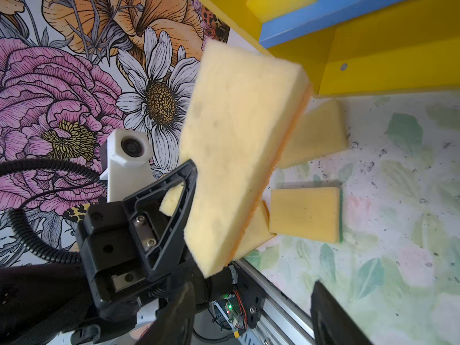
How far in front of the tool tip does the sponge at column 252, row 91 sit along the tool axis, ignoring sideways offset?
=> Estimated 4.0 centimeters.
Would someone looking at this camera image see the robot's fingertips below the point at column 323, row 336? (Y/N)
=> N.
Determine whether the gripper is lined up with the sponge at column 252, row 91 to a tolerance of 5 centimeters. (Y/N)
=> N
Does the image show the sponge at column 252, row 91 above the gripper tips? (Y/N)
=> Y.
